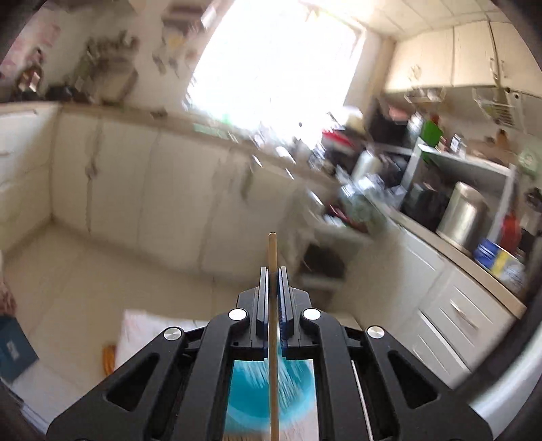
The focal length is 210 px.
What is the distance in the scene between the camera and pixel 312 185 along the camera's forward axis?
1.023 meters

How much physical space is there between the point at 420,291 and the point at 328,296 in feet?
1.821

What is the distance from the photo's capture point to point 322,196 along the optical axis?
41.51 inches

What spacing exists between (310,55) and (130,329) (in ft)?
6.276

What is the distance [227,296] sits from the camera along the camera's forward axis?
1.091m

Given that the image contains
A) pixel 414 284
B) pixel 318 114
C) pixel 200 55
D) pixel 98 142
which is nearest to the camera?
pixel 414 284

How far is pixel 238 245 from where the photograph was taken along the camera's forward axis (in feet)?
3.560

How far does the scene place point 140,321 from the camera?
1.049 feet

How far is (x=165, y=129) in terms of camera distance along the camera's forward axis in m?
0.796

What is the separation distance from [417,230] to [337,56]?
153.4 centimetres

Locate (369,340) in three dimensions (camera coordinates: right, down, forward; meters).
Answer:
(0.034, 0.041, 0.056)

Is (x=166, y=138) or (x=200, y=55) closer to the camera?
(x=166, y=138)

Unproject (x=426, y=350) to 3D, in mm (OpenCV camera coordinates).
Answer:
(557, 461, 471)

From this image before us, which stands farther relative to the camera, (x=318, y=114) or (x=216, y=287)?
(x=318, y=114)

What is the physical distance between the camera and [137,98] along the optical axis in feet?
3.528

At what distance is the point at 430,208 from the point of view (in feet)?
2.727

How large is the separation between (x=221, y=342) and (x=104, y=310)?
3.177 feet

